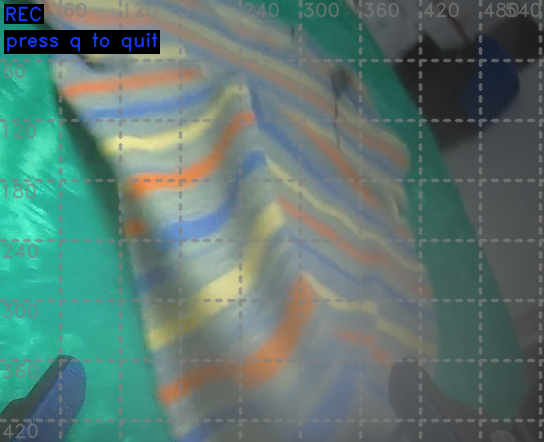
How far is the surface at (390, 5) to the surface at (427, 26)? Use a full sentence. Taking depth into account, the surface at (390, 5) and the surface at (427, 26) are 0.248m apart.
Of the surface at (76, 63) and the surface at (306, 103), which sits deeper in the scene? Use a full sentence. From the camera's viewpoint, the farther of the surface at (76, 63) and the surface at (306, 103) is the surface at (306, 103).
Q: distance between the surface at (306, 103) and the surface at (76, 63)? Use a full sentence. Measured in 3D, the distance from the surface at (306, 103) to the surface at (76, 63) is 0.238m.
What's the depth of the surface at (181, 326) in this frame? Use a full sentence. The depth of the surface at (181, 326) is 0.154m.
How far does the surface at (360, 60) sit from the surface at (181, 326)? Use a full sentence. Between the surface at (181, 326) and the surface at (360, 60), the distance is 0.590m.
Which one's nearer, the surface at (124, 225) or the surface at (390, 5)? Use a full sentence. In this photo, of the surface at (124, 225) and the surface at (390, 5), the one closer to the camera is the surface at (124, 225).
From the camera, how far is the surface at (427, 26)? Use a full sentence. The range from the camera to the surface at (427, 26) is 1.533m.
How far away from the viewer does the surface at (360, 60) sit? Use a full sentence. Seen from the camera, the surface at (360, 60) lies at a depth of 0.602m.
